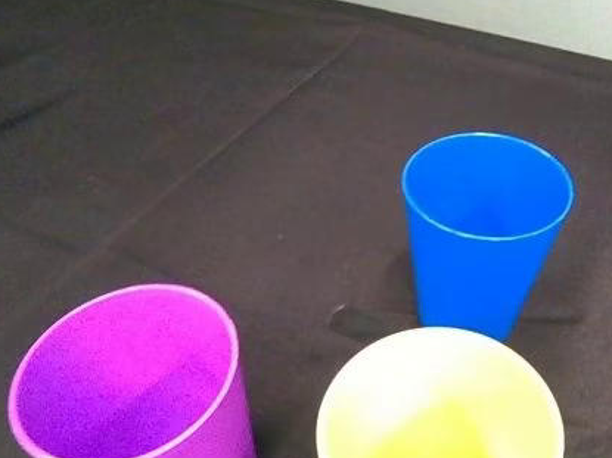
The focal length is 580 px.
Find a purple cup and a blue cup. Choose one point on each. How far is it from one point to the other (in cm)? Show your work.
Purple cup: pixel (127, 401), depth ~ 20.8 cm
Blue cup: pixel (488, 198), depth ~ 25.8 cm
Difference in the image plane ~ 16.1 cm
Depth difference = 25.8 - 20.8 = 5.0 cm
Total distance = sqrt(difference in the image plane**2 + depth difference**2) = sqrt(16.1**2 + 5.0**2) = 16.9 cm
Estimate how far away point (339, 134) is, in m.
0.386
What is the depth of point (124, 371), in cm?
20.1
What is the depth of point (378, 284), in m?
0.296
